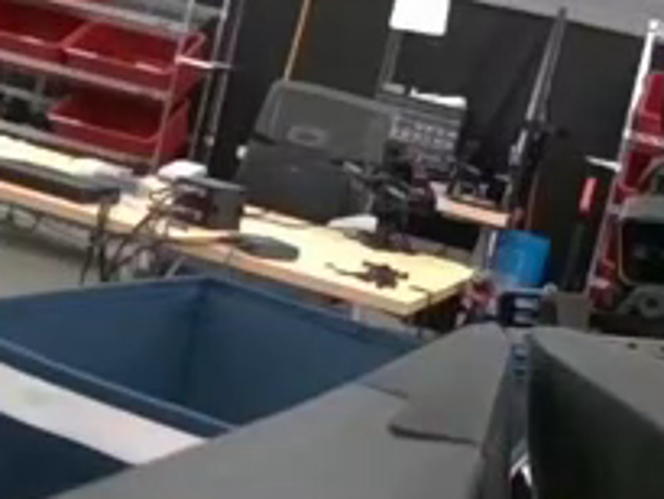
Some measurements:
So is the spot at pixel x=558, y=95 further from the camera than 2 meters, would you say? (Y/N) Y.
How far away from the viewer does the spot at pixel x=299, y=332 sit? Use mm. About 720 millimeters.
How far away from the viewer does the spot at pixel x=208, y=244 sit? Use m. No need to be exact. About 2.07 meters.
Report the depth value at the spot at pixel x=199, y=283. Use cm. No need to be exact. About 74 centimeters.
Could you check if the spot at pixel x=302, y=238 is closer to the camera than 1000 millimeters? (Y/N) N.
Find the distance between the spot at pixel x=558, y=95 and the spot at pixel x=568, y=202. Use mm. About 445 millimeters.
